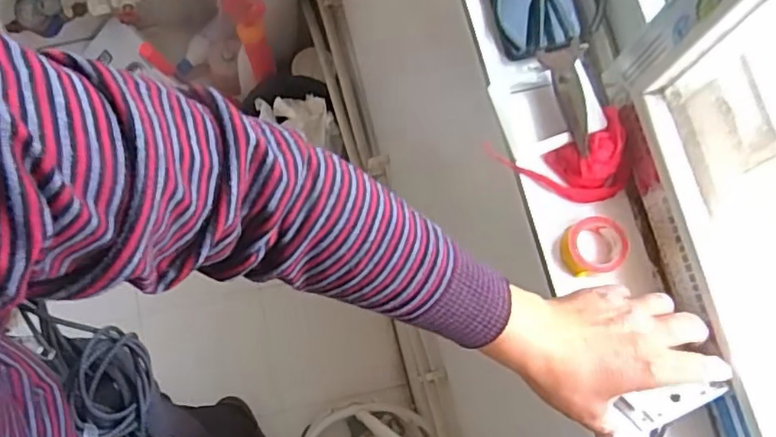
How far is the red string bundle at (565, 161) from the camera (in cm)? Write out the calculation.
Edge pixels: (492, 156), (618, 111)
True size ≈ 12.8 cm
Size in pixels = √((618 − 492)² + (156 − 111)²) = 134 px
Focal length ≈ 600 px
Distance from the camera = focal length × true size ÷ size in pixels = 600 × 12.8 ÷ 134 = 57.3 cm
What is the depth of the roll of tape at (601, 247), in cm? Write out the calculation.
Edge pixels: (557, 246), (629, 246)
True size ≈ 6.8 cm
Size in pixels = 629 − 557 = 72 px
Distance from the camera = focal length × true size ÷ size in pixels = 600 × 6.8 ÷ 72 = 56.7 cm
